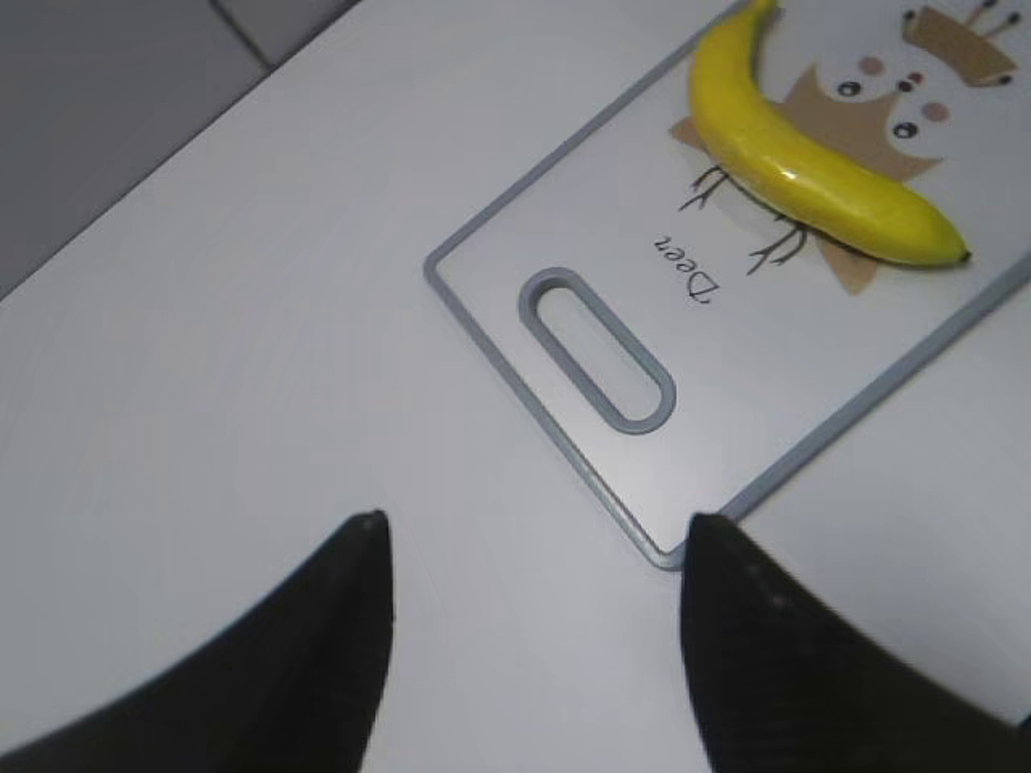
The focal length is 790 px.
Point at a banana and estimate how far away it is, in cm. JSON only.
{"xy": [796, 176], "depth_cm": 38.7}
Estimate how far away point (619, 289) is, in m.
0.428
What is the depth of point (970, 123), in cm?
41.0
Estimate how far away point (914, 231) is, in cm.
36.6
